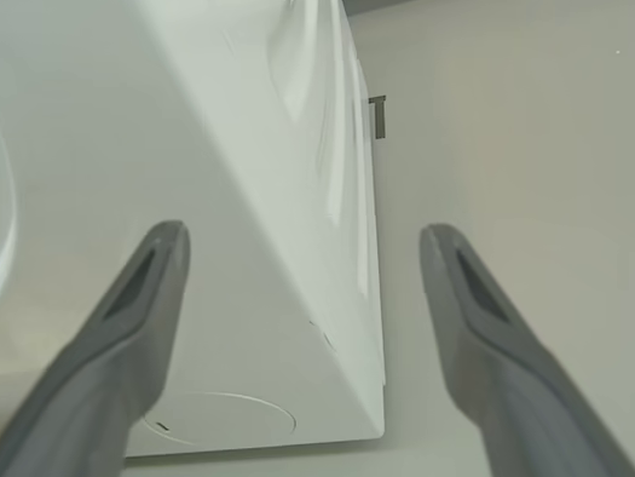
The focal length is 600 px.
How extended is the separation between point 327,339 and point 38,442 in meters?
0.26

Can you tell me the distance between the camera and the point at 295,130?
32.1cm

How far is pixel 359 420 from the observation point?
0.41m

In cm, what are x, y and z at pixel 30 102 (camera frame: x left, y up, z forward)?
(10.0, 4.7, 19.8)

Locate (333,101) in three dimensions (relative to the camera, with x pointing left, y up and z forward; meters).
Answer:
(-0.010, 0.105, 0.453)

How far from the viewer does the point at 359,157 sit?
538 millimetres

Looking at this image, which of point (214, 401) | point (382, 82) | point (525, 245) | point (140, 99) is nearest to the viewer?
point (140, 99)

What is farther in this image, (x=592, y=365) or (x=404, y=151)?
(x=404, y=151)

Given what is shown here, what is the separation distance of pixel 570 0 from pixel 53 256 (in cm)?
70.0

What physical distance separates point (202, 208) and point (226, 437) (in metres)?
0.25

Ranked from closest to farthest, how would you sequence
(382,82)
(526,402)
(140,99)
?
(526,402), (140,99), (382,82)

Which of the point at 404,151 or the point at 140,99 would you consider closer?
the point at 140,99

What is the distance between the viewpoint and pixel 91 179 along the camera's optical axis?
22.7cm

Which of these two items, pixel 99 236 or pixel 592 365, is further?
pixel 592 365

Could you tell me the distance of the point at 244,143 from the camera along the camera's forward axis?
241 mm

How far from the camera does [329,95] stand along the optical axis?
43.6 cm

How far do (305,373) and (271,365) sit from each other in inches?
0.85

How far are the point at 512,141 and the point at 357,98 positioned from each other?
16.4 centimetres

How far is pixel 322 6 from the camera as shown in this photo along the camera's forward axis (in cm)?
46.9

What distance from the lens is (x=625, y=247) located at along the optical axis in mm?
506

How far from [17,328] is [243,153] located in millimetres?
172

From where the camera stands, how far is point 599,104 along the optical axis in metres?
0.61

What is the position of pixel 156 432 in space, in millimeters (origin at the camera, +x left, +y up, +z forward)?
(116, -137, 430)
